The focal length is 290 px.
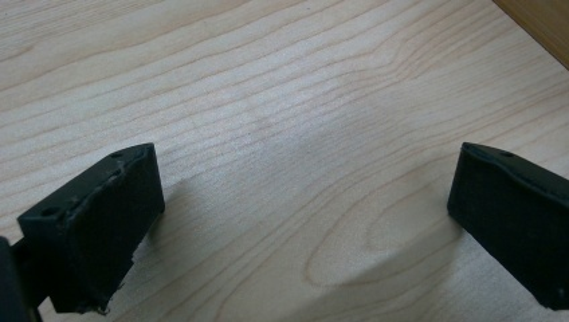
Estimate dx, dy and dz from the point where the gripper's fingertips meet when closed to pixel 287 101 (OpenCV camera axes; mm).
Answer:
(-4, -18, 2)

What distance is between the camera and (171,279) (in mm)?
86

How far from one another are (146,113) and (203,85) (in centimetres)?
2.3

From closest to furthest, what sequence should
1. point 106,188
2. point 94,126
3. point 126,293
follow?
1. point 106,188
2. point 126,293
3. point 94,126

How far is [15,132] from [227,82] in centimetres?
7.7

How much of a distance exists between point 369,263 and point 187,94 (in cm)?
8.7

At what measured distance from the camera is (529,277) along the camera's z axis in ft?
0.203

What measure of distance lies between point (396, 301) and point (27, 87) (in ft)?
0.494

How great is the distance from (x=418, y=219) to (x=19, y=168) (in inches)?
5.30

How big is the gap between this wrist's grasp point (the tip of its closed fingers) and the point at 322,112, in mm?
17

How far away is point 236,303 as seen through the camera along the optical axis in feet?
0.276

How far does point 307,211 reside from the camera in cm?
9.4

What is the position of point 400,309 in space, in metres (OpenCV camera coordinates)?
(0.034, 0.043, 0.084)

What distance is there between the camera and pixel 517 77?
0.377ft

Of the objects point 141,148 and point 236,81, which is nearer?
point 141,148

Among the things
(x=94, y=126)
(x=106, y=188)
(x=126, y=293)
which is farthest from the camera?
(x=94, y=126)

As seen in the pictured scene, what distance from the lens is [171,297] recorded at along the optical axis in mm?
85

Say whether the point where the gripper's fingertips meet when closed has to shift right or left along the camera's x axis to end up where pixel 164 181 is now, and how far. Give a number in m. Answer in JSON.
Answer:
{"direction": "left", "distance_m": 0.045}

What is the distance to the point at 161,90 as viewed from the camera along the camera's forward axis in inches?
4.36

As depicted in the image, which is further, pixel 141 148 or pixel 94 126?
pixel 94 126

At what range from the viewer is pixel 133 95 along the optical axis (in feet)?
0.360

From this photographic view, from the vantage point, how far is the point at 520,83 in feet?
0.373

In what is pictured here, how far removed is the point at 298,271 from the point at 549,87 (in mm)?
120

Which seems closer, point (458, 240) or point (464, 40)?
point (458, 240)

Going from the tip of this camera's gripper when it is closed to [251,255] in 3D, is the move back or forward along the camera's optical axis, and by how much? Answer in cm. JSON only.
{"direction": "back", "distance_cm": 1.8}

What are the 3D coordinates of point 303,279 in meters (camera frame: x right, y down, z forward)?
(0.006, 0.035, 0.087)

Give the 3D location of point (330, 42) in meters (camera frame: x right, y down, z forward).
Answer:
(0.019, -0.049, 0.120)
